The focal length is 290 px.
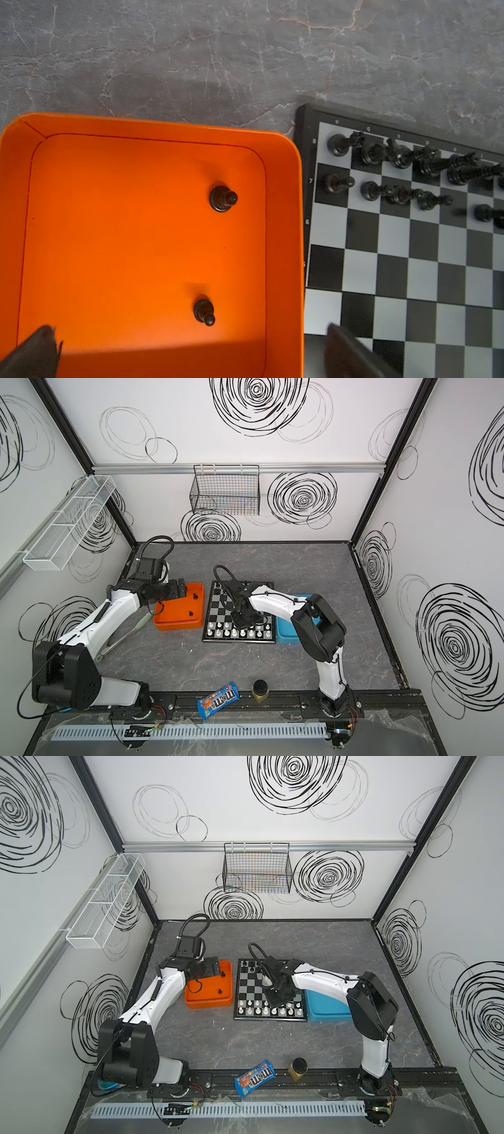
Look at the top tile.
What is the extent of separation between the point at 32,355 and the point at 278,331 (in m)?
0.18

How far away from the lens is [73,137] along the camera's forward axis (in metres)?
0.19

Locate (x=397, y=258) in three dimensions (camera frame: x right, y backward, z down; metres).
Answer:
(0.120, -0.283, 0.055)

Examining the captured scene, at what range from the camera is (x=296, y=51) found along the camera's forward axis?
0.28m

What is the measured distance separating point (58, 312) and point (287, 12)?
0.992 ft

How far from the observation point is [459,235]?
12.24 inches

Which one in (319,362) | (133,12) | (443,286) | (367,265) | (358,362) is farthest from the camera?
(443,286)

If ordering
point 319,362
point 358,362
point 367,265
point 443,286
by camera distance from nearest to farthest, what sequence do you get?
point 358,362 < point 319,362 < point 367,265 < point 443,286

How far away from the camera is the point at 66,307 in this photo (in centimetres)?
18.6

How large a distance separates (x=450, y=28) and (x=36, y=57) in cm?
40.7

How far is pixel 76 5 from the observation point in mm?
199

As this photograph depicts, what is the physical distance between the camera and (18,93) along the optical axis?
0.18 meters

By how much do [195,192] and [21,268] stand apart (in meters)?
0.13

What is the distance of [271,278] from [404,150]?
15.6 centimetres

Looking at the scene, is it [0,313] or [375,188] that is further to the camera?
[375,188]

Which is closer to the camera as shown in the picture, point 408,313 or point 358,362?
point 358,362

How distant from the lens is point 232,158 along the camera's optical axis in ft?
0.79

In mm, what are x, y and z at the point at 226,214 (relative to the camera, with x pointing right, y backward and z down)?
(-23, -236, 19)

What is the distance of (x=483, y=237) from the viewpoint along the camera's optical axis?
1.057ft

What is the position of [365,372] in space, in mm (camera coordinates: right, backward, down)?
(27, -82, 43)

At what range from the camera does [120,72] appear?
0.690 ft

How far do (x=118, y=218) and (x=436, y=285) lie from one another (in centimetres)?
28.0

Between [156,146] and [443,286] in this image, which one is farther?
[443,286]
